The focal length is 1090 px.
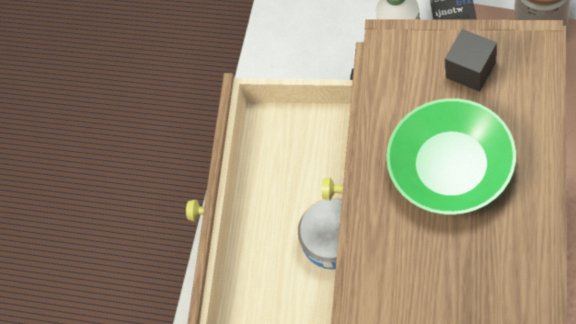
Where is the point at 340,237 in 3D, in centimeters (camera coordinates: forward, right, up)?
(121.7, 5.9, -8.3)

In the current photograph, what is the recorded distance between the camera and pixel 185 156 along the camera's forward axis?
2.75 m

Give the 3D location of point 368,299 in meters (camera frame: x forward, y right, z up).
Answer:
(1.164, 0.086, -0.147)

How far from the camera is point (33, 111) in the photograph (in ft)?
9.44

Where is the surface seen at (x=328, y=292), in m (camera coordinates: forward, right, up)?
(1.341, 0.049, -0.160)

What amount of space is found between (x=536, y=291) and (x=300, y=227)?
32.5 cm

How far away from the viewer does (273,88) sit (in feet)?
4.70

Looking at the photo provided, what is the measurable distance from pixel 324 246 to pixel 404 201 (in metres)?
0.16

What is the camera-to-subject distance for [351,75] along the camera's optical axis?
1751mm

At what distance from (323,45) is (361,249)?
2.217ft

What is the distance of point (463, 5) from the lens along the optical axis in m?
1.68

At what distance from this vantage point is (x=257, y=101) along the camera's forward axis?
1.47 metres

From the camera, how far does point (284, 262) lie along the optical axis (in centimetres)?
136.6

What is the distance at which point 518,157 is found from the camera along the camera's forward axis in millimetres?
1207

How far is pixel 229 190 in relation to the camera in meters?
1.39
